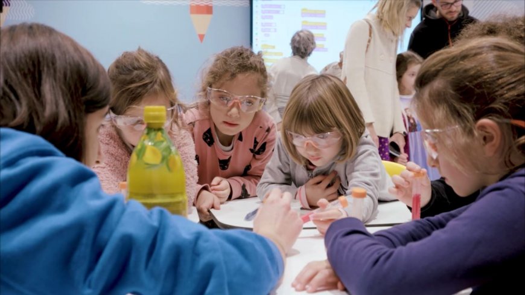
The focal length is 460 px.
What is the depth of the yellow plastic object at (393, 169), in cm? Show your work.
Edges: (382, 162), (405, 168)
Actual size ≈ 9.4 cm
Size in the image = √((405 - 382)² + (168 - 162)²) = 24 px
Distance = focal length × actual size / size in the image = 460 × 9.4 / 24 = 180.2 cm
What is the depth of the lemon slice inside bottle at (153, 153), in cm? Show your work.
Edges: (151, 145), (151, 164)
Actual size ≈ 3.0 cm
Size in the image = 164 - 145 = 19 px
Distance = focal length × actual size / size in the image = 460 × 3.0 / 19 = 72.6 cm
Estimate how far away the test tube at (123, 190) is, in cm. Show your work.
Edges: (125, 181), (126, 199)
Actual size ≈ 4.3 cm
Size in the image = √((126 - 125)² + (199 - 181)²) = 18 px
Distance = focal length × actual size / size in the image = 460 × 4.3 / 18 = 109.9 cm
